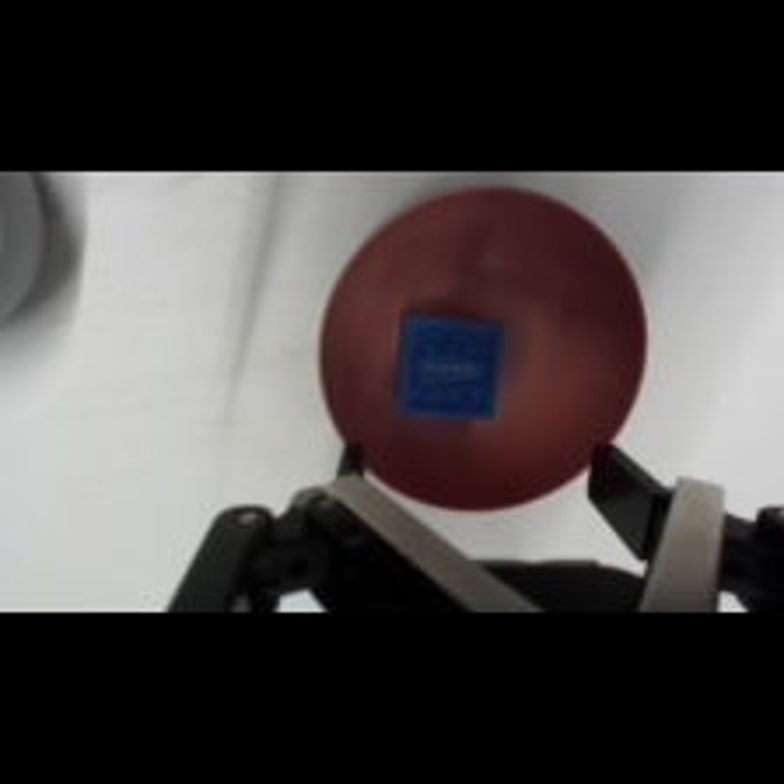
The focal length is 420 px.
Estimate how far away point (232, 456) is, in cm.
30.3
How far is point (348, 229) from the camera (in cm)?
26.6
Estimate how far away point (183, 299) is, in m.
0.275
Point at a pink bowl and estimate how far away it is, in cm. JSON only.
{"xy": [579, 281], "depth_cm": 24.3}
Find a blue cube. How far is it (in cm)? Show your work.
Position in the image: (449, 365)
Endpoints: (442, 418), (452, 320)
Apparent span = √((452 - 442)² + (418 - 320)²) = 99 px
Real span ≈ 5.9 cm
Depth = focal length · real span / apparent span = 420 · 5.9 / 99 = 25.0 cm
